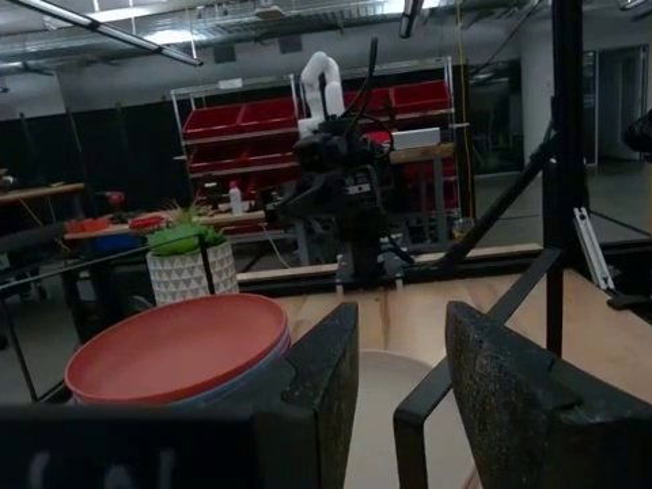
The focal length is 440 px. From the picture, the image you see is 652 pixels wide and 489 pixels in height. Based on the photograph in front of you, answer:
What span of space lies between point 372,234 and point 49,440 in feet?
2.46

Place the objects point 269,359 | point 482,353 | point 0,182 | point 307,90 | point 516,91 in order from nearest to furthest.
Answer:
point 482,353 < point 269,359 < point 307,90 < point 0,182 < point 516,91

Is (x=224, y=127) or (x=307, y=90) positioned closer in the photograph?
(x=307, y=90)

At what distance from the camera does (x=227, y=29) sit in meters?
4.64

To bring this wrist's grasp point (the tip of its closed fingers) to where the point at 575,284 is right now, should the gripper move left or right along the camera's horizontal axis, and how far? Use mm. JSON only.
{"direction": "right", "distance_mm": 381}

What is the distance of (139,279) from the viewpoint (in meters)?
2.90

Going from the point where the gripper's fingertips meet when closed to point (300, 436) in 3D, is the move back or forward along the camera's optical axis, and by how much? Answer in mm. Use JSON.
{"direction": "back", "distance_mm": 58}

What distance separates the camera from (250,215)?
9.332 feet

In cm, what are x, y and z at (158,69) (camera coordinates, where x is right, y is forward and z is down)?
(-176.0, 484.5, -184.8)

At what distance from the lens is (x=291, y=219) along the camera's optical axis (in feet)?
1.98

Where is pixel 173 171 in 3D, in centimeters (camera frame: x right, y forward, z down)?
(-139.6, 421.6, -66.9)

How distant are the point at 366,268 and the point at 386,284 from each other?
0.05 metres

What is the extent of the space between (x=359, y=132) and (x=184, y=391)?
48.5 centimetres

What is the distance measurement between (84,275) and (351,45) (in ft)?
11.12

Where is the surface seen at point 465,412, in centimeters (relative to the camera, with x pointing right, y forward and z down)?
(2.9, 8.9, 3.5)

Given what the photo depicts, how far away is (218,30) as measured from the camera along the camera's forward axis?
15.214 feet

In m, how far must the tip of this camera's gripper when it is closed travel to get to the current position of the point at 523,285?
0.15

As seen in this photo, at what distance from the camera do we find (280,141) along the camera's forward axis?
3975 millimetres

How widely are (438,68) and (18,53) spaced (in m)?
4.30

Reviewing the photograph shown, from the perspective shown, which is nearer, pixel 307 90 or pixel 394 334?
pixel 394 334

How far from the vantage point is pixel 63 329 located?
324.8cm

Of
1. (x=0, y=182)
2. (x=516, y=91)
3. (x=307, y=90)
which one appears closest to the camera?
(x=307, y=90)

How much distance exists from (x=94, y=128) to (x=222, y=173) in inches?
51.38

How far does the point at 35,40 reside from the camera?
15.434 feet

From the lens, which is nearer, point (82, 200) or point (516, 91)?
point (82, 200)

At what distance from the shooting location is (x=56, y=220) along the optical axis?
360.3 cm

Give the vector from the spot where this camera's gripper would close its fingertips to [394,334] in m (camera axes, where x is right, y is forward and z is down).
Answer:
(0.073, 0.484, 0.103)
